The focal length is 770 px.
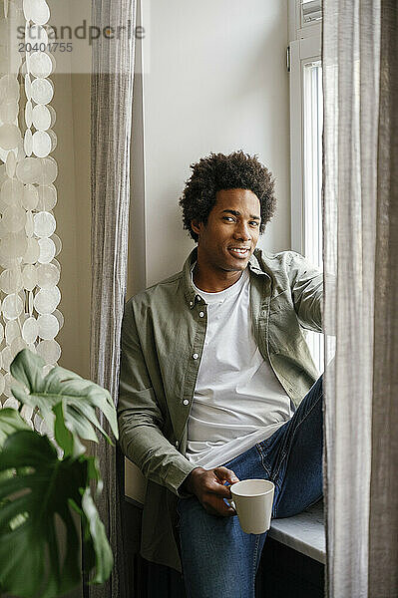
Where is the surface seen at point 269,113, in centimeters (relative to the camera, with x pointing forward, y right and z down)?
(239, 22, -58)

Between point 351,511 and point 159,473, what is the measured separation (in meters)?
0.65

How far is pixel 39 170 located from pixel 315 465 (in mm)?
1002

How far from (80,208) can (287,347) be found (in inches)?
33.9

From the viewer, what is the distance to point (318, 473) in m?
1.90

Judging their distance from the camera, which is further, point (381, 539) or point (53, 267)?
point (53, 267)

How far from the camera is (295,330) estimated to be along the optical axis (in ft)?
6.75

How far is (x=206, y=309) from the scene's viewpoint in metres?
2.05

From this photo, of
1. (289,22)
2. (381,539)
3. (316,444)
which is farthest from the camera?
(289,22)

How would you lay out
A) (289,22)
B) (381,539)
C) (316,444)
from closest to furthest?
(381,539) < (316,444) < (289,22)

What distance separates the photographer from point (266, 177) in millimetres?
2109

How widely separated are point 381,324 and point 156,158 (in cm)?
115

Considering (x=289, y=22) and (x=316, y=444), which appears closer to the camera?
(x=316, y=444)

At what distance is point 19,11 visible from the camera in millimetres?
2049

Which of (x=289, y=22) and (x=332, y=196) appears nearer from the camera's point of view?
(x=332, y=196)

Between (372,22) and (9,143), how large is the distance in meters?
1.02

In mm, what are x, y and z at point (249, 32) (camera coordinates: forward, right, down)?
(2334, 154, -808)

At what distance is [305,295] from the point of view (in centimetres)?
204

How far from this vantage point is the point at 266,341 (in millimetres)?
2043

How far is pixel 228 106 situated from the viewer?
2307 mm

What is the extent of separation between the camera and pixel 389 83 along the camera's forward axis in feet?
3.85

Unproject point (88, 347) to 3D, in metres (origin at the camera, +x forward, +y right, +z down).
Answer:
(2.50, -0.36, 0.16)

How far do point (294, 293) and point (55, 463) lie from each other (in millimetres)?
1130
